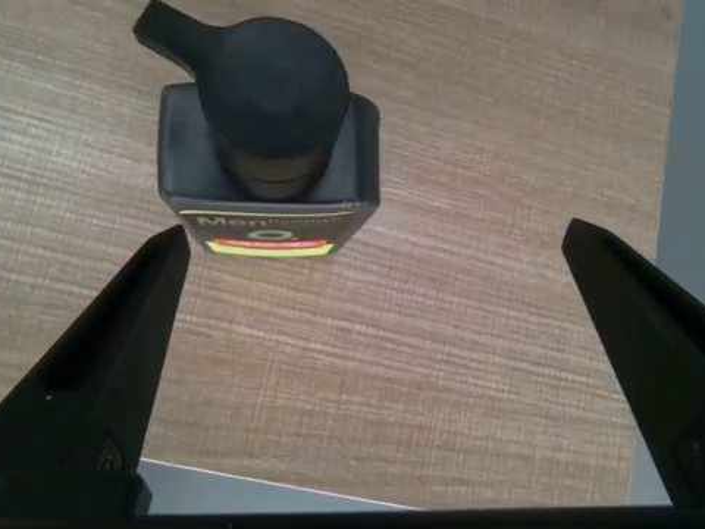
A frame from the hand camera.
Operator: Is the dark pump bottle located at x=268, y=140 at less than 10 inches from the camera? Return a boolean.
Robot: True
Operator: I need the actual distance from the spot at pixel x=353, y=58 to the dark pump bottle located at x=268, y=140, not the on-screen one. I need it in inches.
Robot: 6.4
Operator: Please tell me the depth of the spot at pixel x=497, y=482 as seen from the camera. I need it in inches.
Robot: 9.3
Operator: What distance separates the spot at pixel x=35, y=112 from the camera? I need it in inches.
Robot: 8.3
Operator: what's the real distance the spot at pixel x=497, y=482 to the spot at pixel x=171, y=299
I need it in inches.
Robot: 7.8
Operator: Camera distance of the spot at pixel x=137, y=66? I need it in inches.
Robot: 8.8
